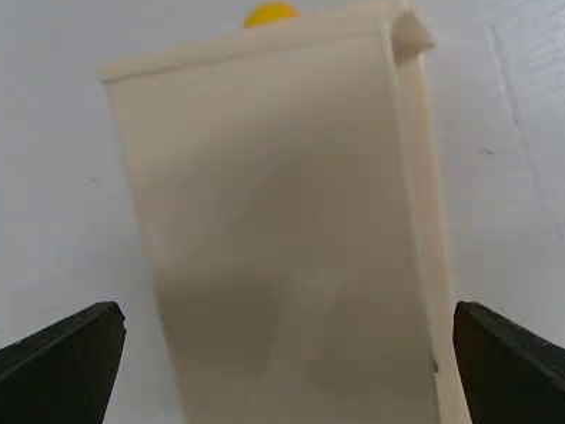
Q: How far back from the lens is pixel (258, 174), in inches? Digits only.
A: 5.2
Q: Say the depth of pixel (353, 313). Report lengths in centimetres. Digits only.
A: 13.3
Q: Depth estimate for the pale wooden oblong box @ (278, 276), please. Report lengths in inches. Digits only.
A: 5.4
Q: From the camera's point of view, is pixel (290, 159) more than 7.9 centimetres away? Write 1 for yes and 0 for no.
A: 1
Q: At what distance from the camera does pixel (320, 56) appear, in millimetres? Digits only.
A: 123
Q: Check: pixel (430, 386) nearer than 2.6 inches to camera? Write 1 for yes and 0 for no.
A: 0
